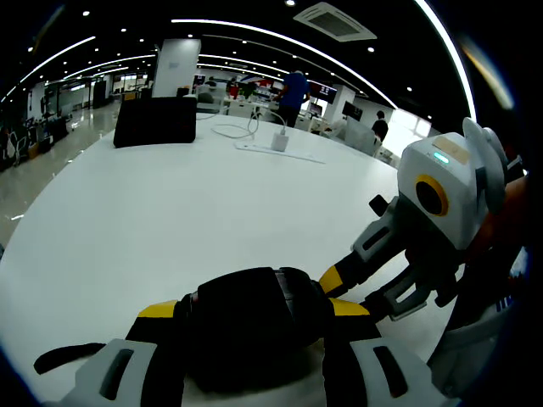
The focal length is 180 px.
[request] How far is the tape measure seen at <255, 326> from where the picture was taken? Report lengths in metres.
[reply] 0.069 metres.
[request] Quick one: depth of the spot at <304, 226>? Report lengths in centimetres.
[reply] 25.5 centimetres.
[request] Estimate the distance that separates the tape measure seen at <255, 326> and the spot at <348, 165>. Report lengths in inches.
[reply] 27.8 inches.
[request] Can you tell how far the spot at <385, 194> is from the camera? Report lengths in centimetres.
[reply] 52.0 centimetres.
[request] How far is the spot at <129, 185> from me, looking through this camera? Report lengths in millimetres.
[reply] 225 millimetres.
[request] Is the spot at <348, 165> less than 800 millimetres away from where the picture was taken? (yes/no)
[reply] Yes.
